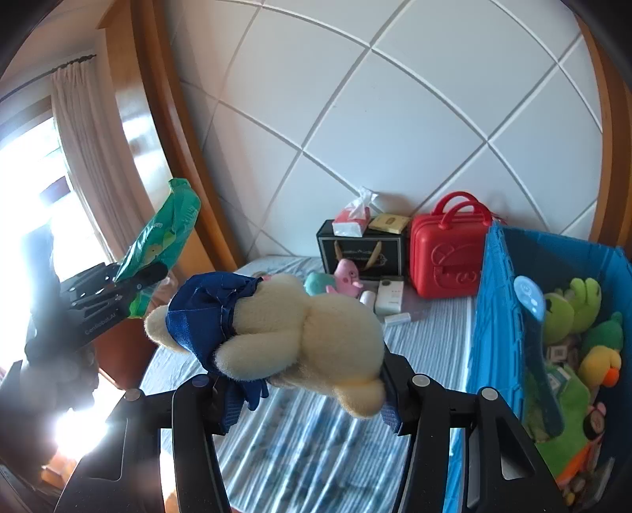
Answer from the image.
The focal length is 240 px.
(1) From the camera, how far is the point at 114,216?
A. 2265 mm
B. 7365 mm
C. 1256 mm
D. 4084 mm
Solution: C
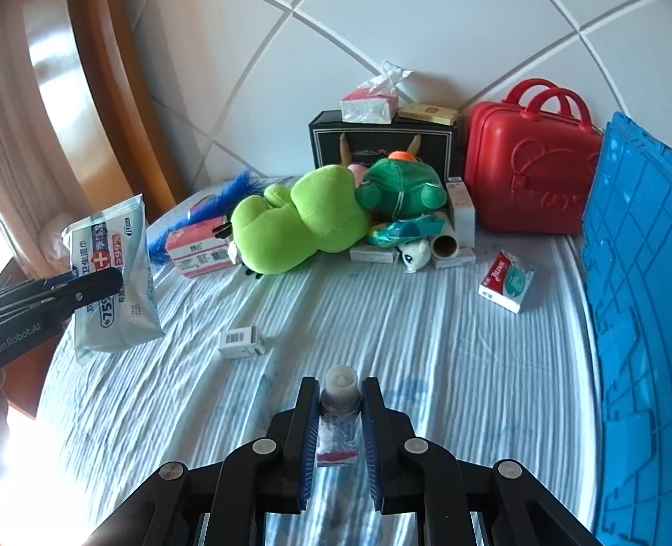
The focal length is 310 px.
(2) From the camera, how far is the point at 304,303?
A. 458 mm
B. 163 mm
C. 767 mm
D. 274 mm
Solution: A
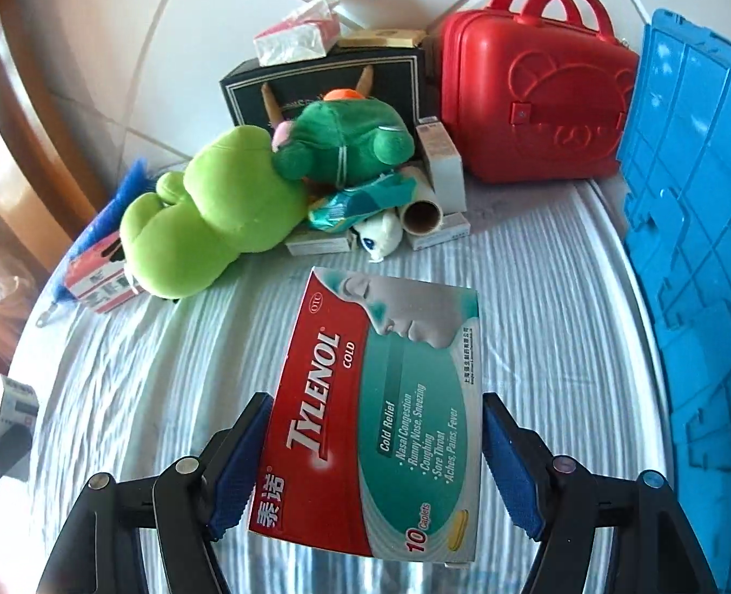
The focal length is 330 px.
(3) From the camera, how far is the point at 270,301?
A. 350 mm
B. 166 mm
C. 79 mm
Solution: A
